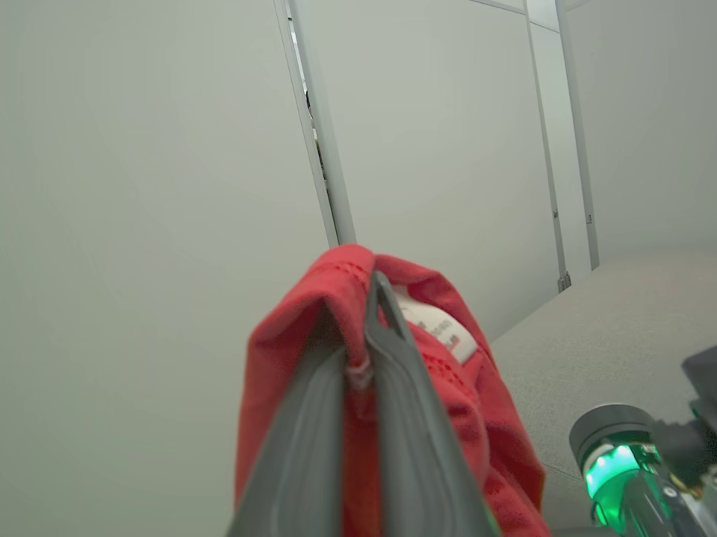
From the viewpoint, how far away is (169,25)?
58.5 cm

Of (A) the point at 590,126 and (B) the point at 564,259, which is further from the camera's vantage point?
(B) the point at 564,259

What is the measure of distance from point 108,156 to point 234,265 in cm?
25.4

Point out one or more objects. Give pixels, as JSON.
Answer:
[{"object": "clothing", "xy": [278, 359]}]

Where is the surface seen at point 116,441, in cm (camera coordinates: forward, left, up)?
(55.5, 36.5, -26.3)

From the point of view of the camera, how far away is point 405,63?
919 millimetres

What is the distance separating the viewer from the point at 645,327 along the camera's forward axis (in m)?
0.632

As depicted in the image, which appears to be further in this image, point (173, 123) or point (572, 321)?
point (572, 321)

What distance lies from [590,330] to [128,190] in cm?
83.3

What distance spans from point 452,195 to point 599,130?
0.645 metres

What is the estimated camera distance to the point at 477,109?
3.683 feet

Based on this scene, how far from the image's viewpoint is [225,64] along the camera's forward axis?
2.114 ft

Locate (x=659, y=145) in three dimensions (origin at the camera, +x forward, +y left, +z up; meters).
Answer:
(1.097, -0.956, 0.393)

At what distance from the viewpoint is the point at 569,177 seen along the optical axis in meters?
1.345

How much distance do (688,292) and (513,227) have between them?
0.600 metres

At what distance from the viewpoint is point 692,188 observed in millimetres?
1059

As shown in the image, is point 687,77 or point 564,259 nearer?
point 687,77

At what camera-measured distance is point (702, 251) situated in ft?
3.213
